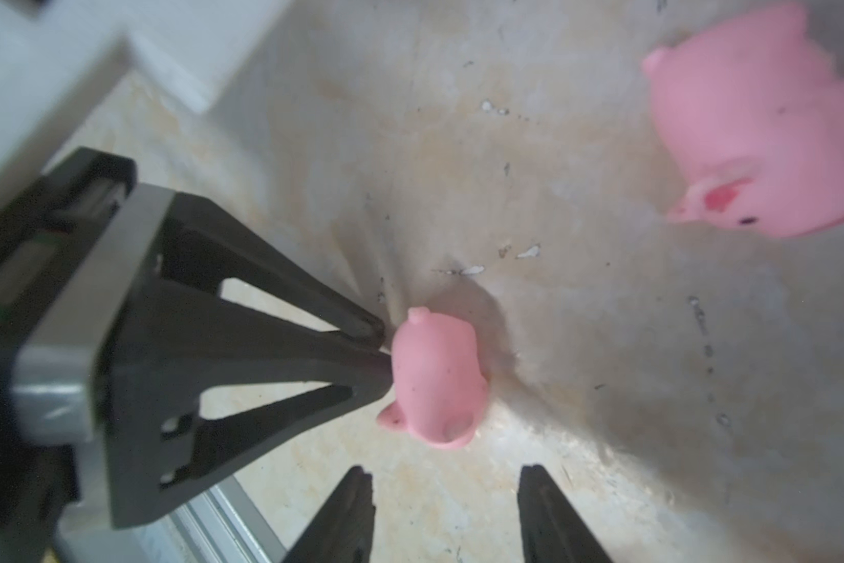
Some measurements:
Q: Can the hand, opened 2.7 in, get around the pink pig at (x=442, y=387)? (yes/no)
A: yes
